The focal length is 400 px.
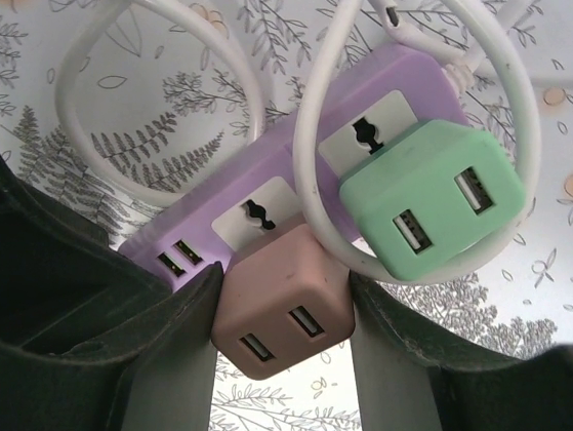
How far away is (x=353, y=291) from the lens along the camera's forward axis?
0.128 m

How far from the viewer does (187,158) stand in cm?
18.3

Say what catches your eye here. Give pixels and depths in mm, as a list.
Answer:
- purple power strip (401, 74): 124 mm
- pink-brown cube plug (283, 303): 112 mm
- green cube plug (432, 199): 102 mm

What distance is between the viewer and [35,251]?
109 millimetres

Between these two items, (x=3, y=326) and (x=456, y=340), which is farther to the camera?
(x=3, y=326)

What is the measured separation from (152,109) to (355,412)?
0.193m

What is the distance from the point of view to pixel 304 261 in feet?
0.389

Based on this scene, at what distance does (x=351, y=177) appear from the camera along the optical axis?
12.8cm

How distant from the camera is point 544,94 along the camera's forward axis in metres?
0.167

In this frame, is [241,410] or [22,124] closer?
[22,124]

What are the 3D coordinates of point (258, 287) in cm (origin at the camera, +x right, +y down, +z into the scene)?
(-0.8, 2.2, 12.1)

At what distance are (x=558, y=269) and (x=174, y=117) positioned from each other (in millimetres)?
194

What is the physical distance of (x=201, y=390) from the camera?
108mm

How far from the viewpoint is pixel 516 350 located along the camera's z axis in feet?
0.684

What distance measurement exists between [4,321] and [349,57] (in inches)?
5.94

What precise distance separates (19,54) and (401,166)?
0.167 m

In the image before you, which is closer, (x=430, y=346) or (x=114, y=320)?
(x=430, y=346)

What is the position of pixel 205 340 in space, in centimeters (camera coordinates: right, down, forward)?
(-2.3, 3.5, 11.2)
